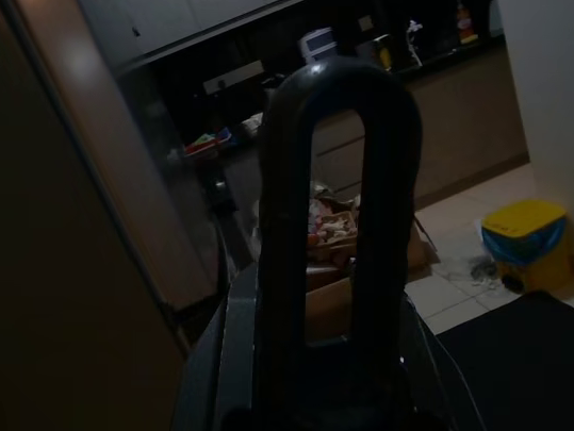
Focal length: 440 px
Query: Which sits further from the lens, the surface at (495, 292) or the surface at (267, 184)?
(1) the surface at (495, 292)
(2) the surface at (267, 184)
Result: 1
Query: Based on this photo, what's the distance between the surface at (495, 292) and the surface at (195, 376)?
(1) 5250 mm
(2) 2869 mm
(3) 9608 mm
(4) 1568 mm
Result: 4
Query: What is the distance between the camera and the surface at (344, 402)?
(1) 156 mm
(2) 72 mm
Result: 2
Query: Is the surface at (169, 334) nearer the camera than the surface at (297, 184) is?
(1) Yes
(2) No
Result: 2
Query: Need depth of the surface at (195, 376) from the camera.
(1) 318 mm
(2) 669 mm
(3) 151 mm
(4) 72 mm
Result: 4
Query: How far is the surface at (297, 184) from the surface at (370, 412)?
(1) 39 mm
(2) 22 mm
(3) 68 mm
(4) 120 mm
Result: 1
